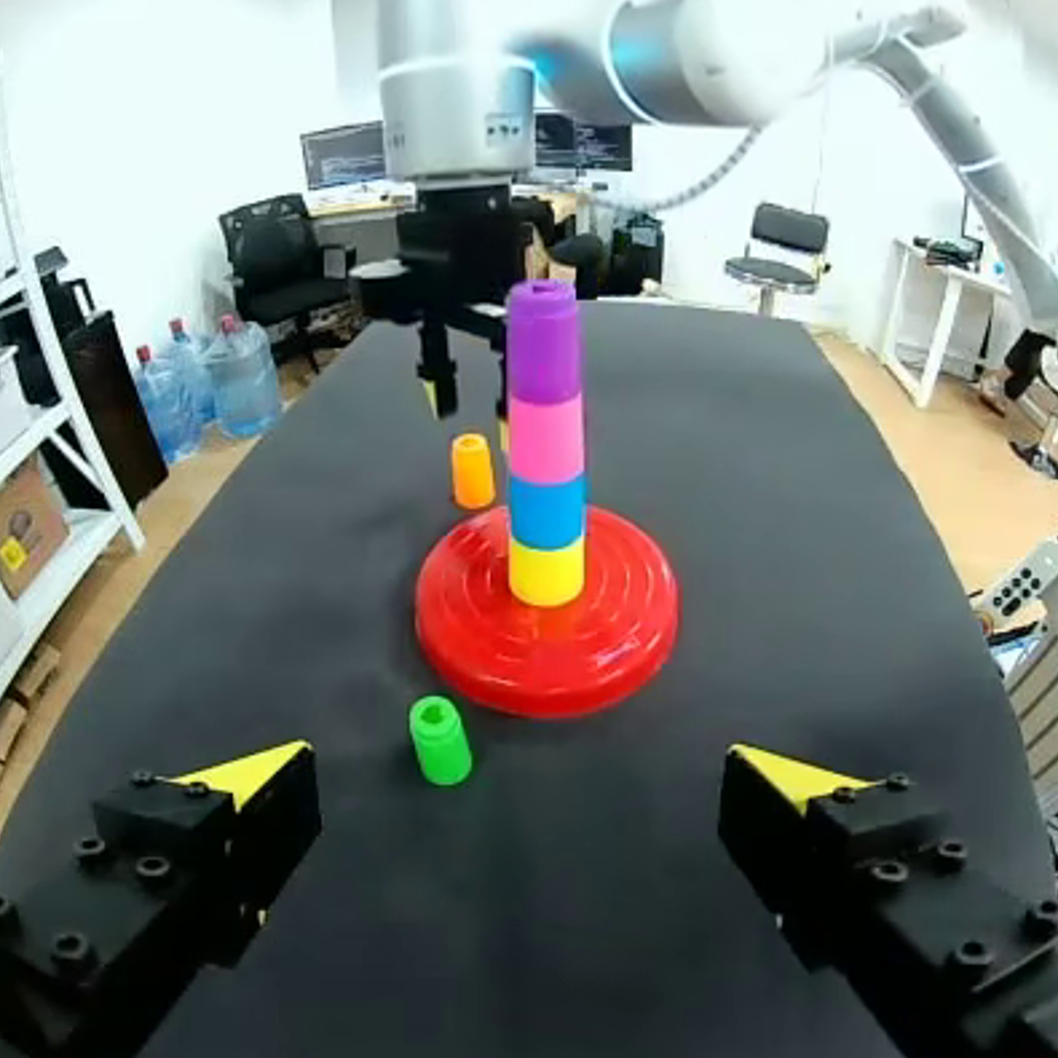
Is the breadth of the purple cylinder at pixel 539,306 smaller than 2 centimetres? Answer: nope
